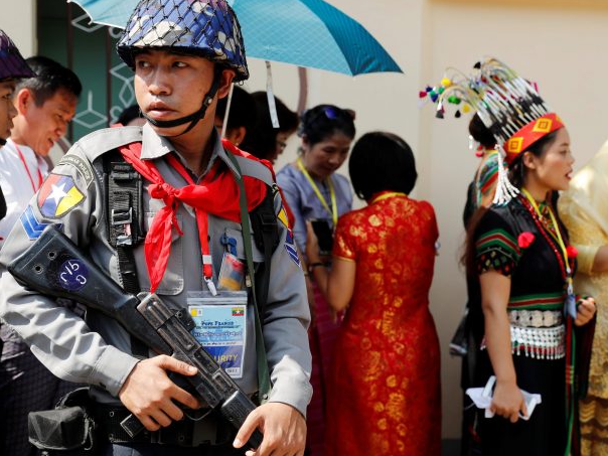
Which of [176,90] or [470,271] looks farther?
[470,271]

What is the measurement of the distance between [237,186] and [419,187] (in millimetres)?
2989

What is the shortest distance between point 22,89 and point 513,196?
2.09 m

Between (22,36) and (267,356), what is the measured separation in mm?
3081

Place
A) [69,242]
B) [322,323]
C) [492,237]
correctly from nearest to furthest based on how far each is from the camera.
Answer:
[69,242], [492,237], [322,323]

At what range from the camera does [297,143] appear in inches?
194

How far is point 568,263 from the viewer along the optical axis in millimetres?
3698

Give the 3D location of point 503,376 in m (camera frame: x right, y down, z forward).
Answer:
(0.81, 0.60, 3.57)

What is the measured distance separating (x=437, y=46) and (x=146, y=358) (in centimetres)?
356

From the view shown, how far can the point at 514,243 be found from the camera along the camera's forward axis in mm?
3619

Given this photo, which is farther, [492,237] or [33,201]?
[492,237]

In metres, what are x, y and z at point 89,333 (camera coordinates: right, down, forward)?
(-0.46, 0.23, 1.91)

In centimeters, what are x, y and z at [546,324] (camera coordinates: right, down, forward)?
(101, 40, 368)

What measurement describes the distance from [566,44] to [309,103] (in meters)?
1.58

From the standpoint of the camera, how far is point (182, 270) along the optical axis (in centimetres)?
203

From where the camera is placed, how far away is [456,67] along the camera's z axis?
505 cm

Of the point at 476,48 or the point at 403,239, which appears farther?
the point at 476,48

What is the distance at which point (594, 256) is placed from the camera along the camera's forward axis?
12.8 ft

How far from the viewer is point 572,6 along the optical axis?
518cm

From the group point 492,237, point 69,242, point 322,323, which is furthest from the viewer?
point 322,323

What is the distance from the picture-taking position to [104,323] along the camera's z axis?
2.02 m

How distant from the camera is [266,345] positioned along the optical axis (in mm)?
2153

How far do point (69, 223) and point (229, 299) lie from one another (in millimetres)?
397
